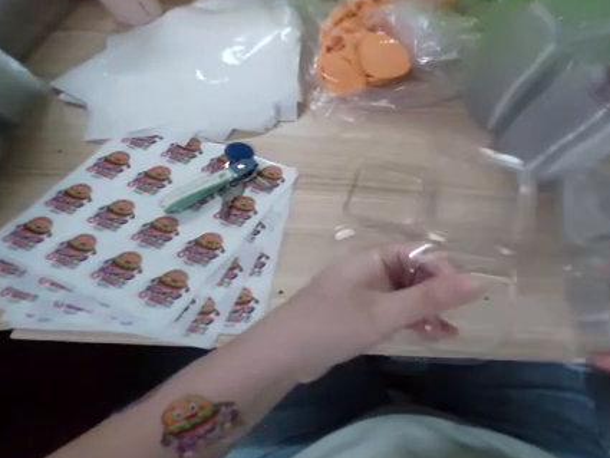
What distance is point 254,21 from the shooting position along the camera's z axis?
1.665 feet

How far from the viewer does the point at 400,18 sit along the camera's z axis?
37.3cm

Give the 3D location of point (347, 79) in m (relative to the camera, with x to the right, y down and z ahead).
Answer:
(0.043, -0.206, 0.448)

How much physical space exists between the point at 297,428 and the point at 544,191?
0.372 m

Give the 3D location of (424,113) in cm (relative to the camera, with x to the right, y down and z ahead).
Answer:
(12.3, -15.8, 44.1)

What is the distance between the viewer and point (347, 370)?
1.971 ft

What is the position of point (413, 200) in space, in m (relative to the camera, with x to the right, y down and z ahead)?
(0.104, -0.035, 0.424)

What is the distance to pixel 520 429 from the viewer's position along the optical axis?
0.441 metres

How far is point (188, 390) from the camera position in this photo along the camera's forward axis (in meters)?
0.250

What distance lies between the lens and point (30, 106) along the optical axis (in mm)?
516

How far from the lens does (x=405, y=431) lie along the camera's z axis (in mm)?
385

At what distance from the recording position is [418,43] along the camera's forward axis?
0.383 meters

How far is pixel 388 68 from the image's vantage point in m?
0.418
